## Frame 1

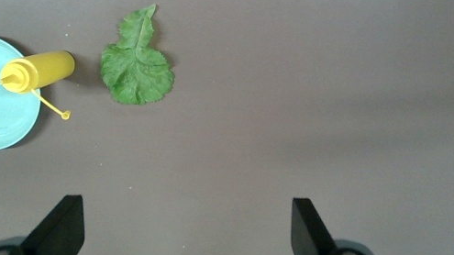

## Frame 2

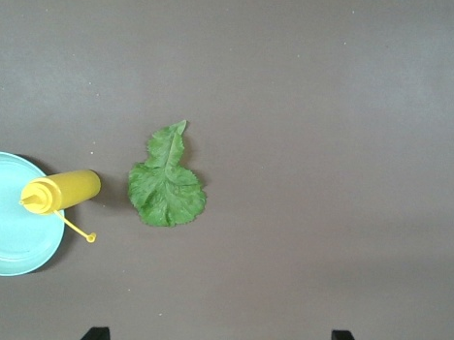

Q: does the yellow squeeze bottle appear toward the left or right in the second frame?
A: left
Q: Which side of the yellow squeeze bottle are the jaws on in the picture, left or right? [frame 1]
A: right
